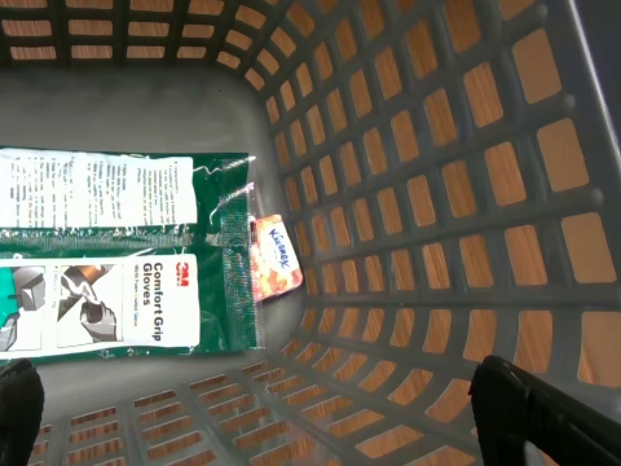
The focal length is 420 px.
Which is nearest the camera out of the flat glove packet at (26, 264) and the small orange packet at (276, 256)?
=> The flat glove packet.
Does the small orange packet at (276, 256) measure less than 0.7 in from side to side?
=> No.
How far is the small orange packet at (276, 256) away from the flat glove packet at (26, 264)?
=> 15.9 cm.
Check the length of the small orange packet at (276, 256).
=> 5.6 cm.
